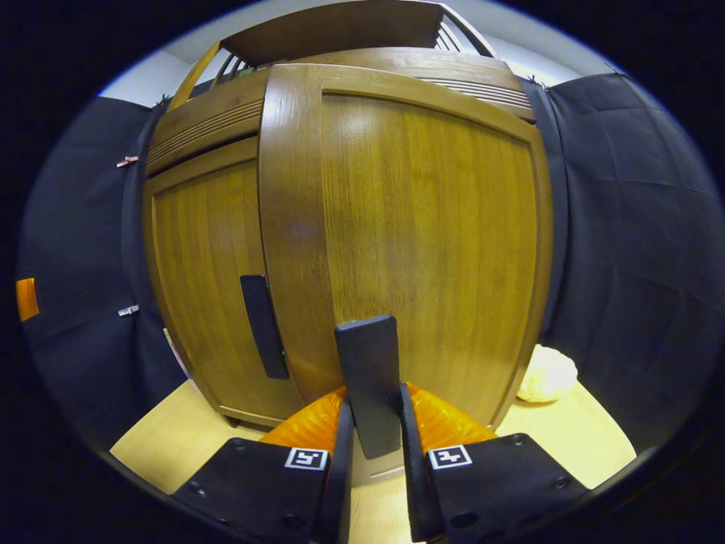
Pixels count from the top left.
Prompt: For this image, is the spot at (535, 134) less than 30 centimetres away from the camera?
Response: yes

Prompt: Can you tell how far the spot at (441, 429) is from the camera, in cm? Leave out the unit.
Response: 8.0

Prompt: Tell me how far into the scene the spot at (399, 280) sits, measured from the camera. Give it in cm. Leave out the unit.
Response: 13.6

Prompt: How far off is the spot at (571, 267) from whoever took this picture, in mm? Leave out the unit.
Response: 580

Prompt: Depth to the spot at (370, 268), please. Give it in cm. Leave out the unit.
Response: 13.0

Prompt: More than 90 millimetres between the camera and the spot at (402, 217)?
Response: yes

